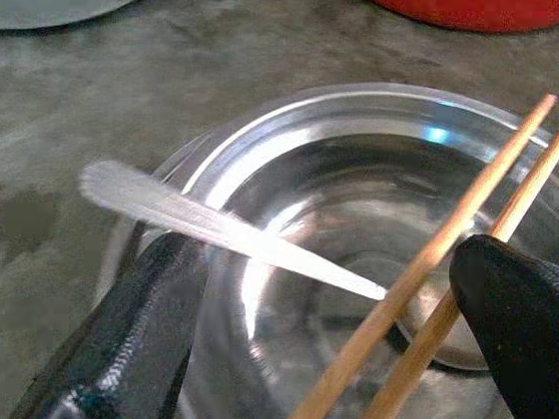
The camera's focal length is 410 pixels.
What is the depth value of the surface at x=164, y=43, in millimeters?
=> Roughly 269 millimeters from the viewpoint.
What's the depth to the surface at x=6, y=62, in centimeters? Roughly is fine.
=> Approximately 25 centimeters.
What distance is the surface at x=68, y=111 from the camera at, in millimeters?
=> It's roughly 225 millimeters from the lens.
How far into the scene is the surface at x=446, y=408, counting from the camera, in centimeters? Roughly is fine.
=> It's 13 centimeters away.
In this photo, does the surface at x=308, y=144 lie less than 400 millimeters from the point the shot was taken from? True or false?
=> True.
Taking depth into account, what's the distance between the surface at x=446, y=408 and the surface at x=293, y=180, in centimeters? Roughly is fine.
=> I get 10 centimeters.
